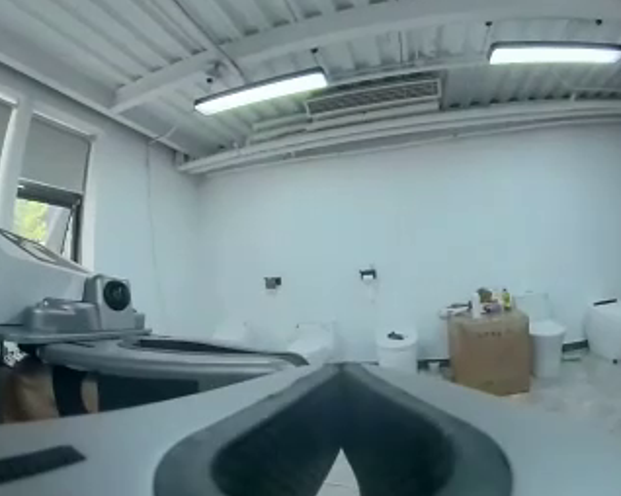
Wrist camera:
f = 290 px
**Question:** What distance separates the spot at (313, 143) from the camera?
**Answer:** 117.2 inches.

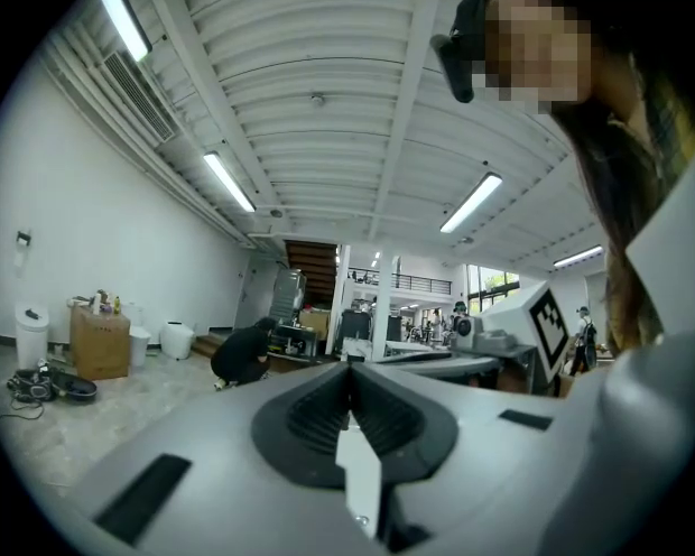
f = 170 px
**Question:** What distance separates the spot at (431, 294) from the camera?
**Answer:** 215.8 inches.

